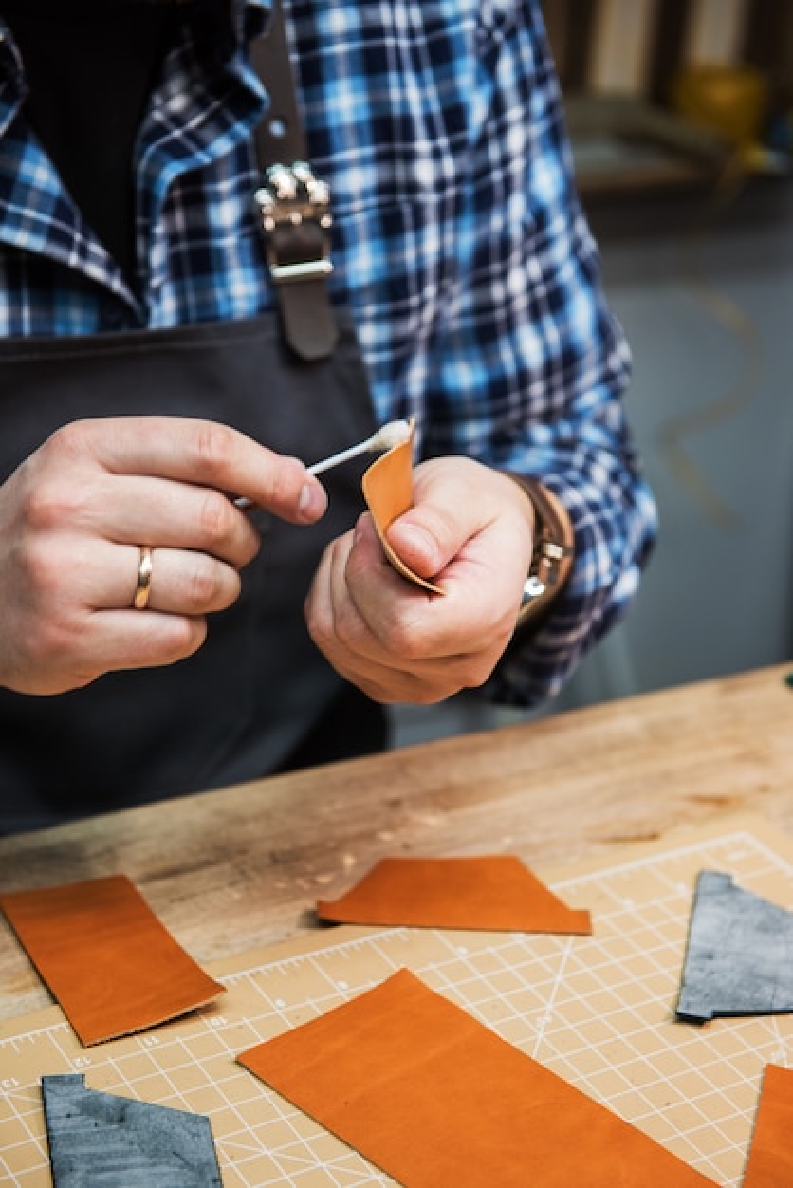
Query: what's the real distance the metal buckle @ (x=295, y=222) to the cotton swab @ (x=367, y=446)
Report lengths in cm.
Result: 17.5 cm
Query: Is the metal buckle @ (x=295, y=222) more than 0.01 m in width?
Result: yes
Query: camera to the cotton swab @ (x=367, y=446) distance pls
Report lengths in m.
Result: 0.813 m
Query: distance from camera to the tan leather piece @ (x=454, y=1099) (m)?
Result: 0.736 m
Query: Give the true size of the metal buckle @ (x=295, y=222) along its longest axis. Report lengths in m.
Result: 0.048 m
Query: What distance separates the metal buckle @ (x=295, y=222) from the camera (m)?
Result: 0.950 m
